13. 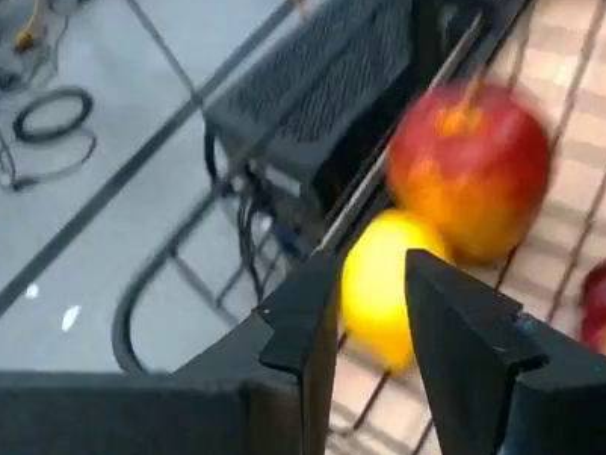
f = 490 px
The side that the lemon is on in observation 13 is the right.
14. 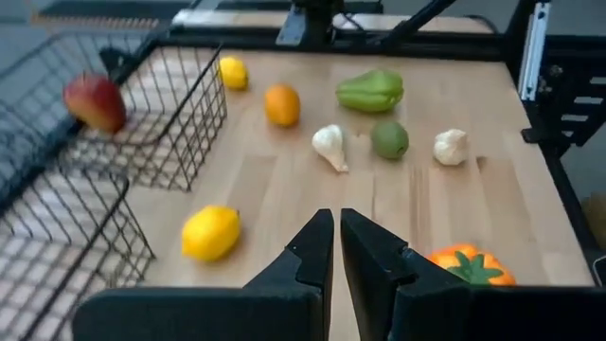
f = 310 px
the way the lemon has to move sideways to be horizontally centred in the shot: right.
